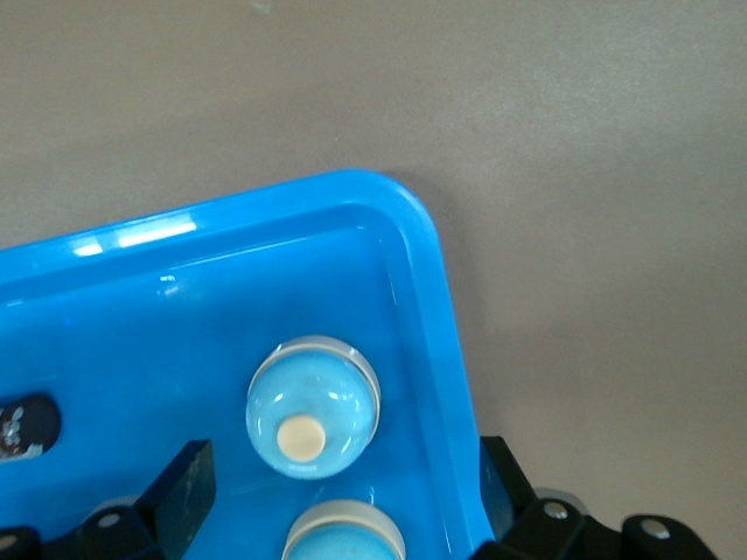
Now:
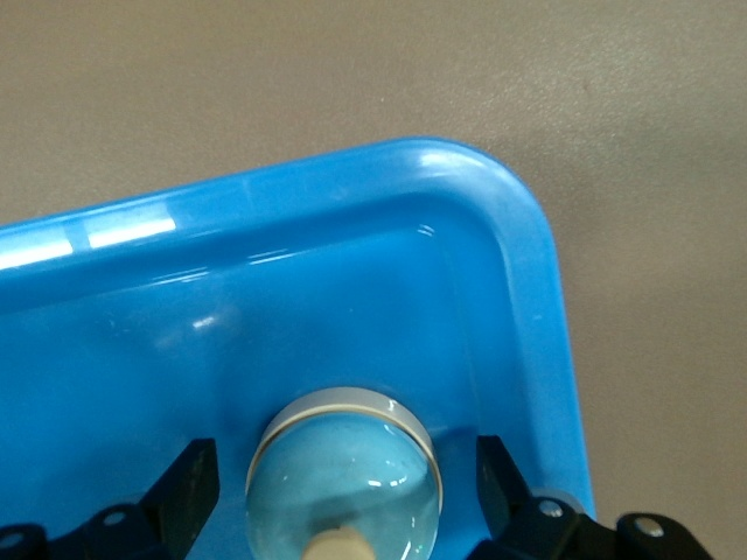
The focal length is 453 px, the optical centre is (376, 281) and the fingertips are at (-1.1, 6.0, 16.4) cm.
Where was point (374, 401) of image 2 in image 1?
[335, 344]
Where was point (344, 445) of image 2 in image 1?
[312, 368]
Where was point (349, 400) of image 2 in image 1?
[317, 341]
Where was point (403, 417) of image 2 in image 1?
[356, 358]
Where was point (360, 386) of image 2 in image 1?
[325, 335]
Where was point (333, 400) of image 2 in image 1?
[305, 341]
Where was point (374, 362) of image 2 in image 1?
[336, 319]
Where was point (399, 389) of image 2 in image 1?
[355, 339]
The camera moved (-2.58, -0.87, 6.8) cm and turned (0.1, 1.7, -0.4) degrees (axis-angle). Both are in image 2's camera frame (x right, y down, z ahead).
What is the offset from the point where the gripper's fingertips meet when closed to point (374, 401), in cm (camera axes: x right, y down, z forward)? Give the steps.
Same point in image 1: (335, 344)
Lens distortion: small
With the camera's turn undone = (335, 344) rotated by (-0.1, -1.7, 0.4) degrees = (321, 345)
Disparity in y = 345 − 401 = -56 px
Pixels from centre = 345 − 281 = 64 px
Depth = (focal length × move down − pixels from centre × move ahead) ÷ disparity = (453 × (-0.87) − 64 × 6.8) ÷ (-56) = (-394.11 − 435.2) ÷ (-56) = -829.31 ÷ (-56) = 14.8 cm
Right of the camera = (x − centre x) × depth ÷ focal length = (374 − 376) × 14.8 ÷ 453 = -0.1 cm
Down from the camera = (y − centre y) × depth ÷ focal length = (401 − 281) × 14.8 ÷ 453 = 3.9 cm
Offset = (right, down, depth) − fingertips = (-0.1, 3.9, 14.8) − (-1.1, 6.0, 16.4) = (1.0, -2.1, -1.6) cm
Would closing now pinch that exact spot? no
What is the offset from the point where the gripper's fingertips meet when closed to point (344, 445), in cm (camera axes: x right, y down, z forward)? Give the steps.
Same point in image 1: (312, 368)
Lens distortion: small
With the camera's turn undone = (312, 368) rotated by (-0.1, -1.7, 0.4) degrees = (298, 369)
Disparity in y = 369 − 445 = -76 px
Pixels from centre = 369 − 281 = 88 px
Depth = (focal length × move down − pixels from centre × move ahead) ÷ disparity = (453 × (-0.87) − 88 × 6.8) ÷ (-76) = (-394.11 − 598.4) ÷ (-76) = -992.51 ÷ (-76) = 13.1 cm
Right of the camera = (x − centre x) × depth ÷ focal length = (344 − 376) × 13.1 ÷ 453 = -0.9 cm
Down from the camera = (y − centre y) × depth ÷ focal length = (445 − 281) × 13.1 ÷ 453 = 4.7 cm
Offset = (right, down, depth) − fingertips = (-0.9, 4.7, 13.1) − (-1.1, 6.0, 16.4) = (0.2, -1.3, -3.3) cm
Would closing now pinch that exact spot? maybe
